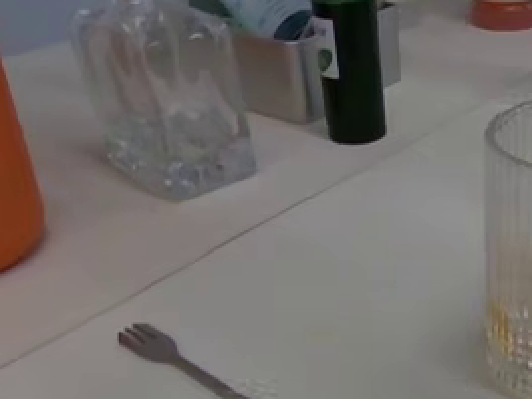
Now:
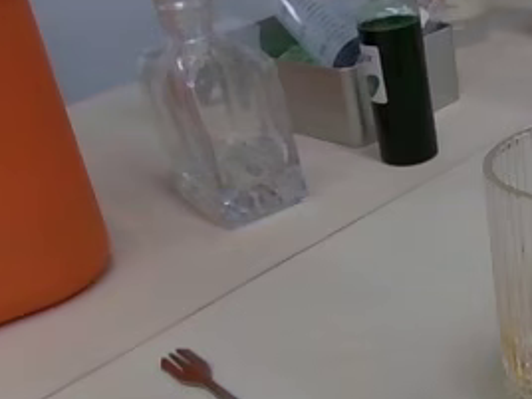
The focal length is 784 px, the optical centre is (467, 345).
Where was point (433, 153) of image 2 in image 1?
[382, 133]
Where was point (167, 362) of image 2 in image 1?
[124, 337]
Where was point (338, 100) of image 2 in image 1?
[283, 74]
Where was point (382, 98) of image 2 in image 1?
[333, 73]
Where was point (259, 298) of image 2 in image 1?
[215, 273]
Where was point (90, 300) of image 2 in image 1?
[26, 272]
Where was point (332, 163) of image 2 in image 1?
[277, 139]
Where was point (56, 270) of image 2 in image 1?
out of view
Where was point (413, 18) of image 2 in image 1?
out of view
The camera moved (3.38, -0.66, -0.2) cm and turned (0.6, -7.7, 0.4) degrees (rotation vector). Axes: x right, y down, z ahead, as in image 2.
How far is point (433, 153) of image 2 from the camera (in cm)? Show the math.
Match in image 1: (382, 133)
Lens distortion: small
With the camera's turn undone = (382, 133) rotated by (-0.6, 7.7, -0.4) degrees = (486, 143)
Parallax in x = 486 - 433 = 53 px
Pixels from centre = 486 - 467 = 19 px
Depth = (focal length × move right - pixels from centre × move ahead) / parallax = (784 × 3.38 - 19 × (-0.2)) / 53 = (2649.92 - (-3.8)) / 53 = 2653.72 / 53 = 50.1 cm
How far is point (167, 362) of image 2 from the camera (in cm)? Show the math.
Match in image 1: (124, 337)
Lens distortion: small
With the camera's turn undone = (124, 337) rotated by (-0.6, 7.7, -0.4) degrees = (243, 347)
Parallax in x = 243 - 167 = 76 px
Pixels from centre = 243 - 467 = -224 px
Depth = (focal length × move right - pixels from centre × move ahead) / parallax = (784 × 3.38 - (-224) × (-0.2)) / 76 = (2649.92 - 44.8) / 76 = 2605.12 / 76 = 34.3 cm
